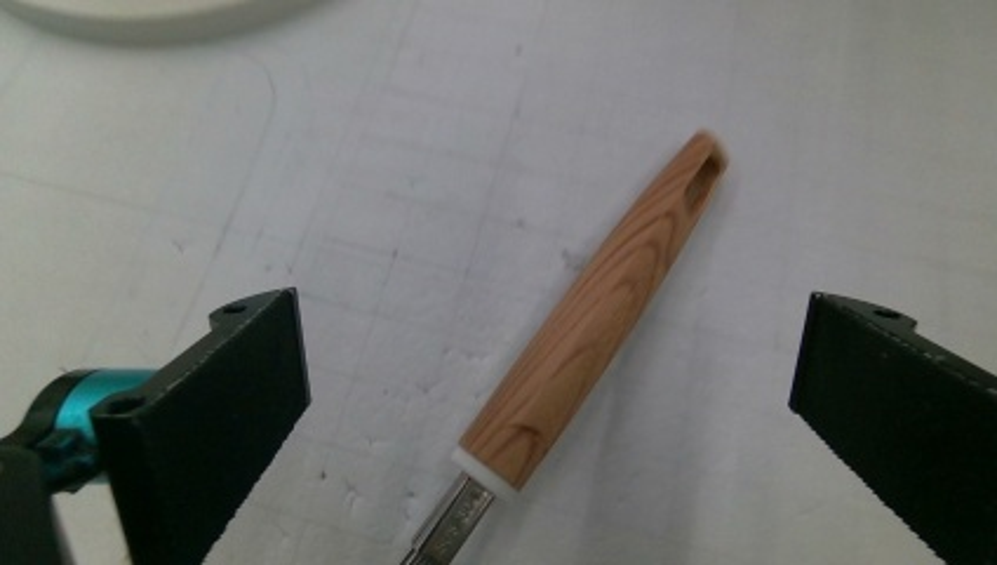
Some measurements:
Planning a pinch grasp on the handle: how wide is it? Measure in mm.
19 millimetres
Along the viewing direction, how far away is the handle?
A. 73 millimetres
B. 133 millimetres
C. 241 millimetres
B
